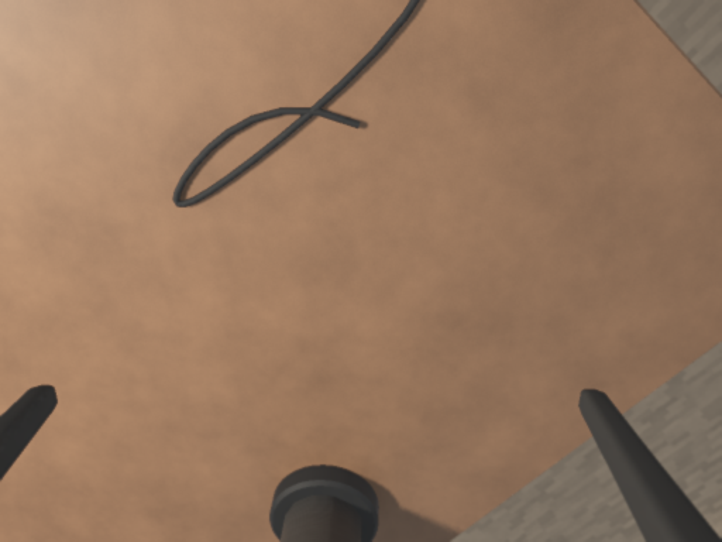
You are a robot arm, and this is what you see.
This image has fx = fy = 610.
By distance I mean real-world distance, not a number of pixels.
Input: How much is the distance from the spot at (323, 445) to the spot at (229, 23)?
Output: The distance is about 317 mm.
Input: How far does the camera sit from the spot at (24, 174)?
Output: The spot at (24, 174) sits about 402 mm away.
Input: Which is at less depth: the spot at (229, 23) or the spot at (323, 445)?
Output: The spot at (229, 23) is nearer the lens.
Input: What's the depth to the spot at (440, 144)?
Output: Around 383 mm.
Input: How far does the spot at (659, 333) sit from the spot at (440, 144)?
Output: Just about 210 mm.
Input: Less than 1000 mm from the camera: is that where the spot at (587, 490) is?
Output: No.
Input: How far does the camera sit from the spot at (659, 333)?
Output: The camera is 434 mm from the spot at (659, 333).
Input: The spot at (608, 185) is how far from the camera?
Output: Its depth is about 390 mm.
